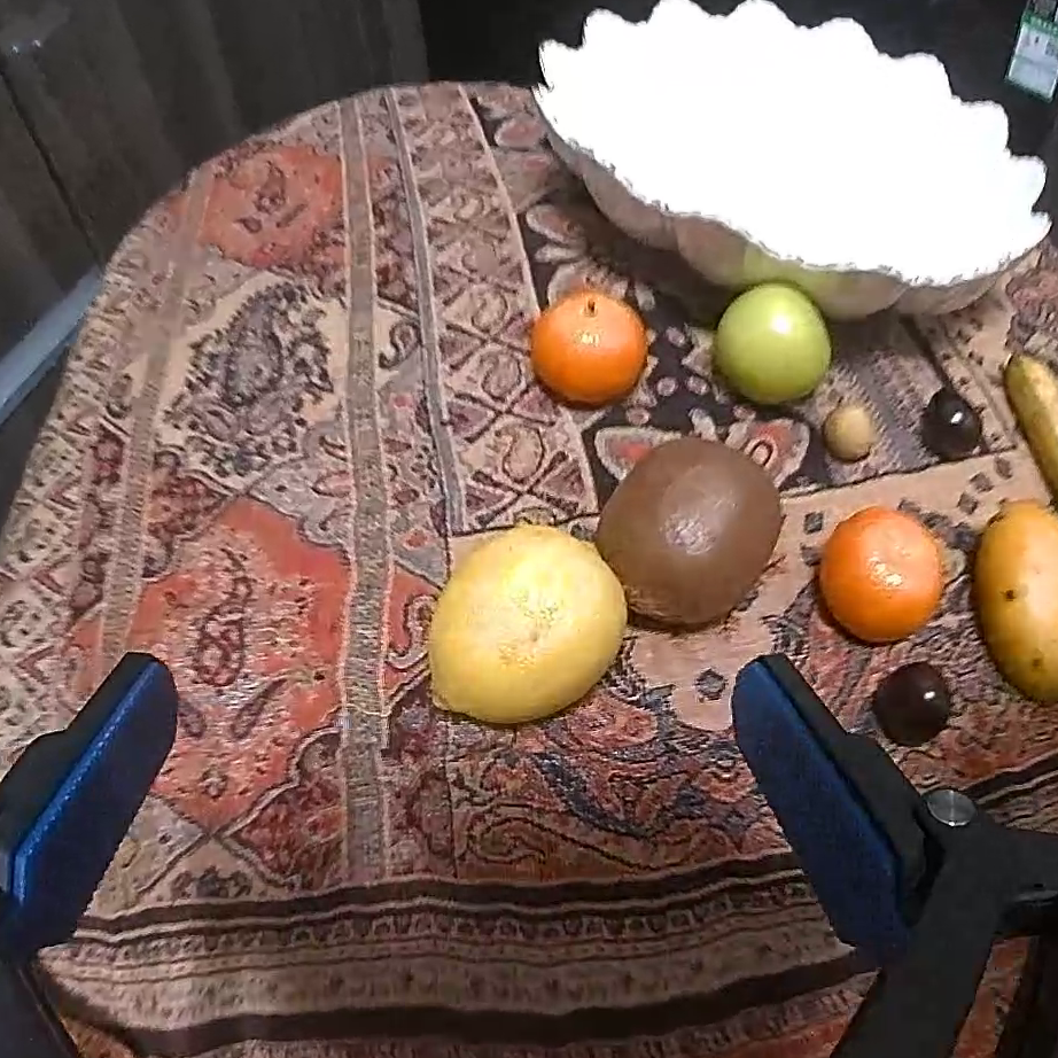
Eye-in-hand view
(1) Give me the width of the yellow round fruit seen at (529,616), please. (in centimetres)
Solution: 5.3 cm
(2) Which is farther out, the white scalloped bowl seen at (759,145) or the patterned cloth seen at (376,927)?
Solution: the white scalloped bowl
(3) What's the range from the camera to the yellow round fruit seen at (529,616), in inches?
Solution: 7.4 in
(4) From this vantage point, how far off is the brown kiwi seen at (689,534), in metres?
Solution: 0.203 m
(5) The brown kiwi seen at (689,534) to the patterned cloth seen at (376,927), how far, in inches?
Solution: 6.1 in
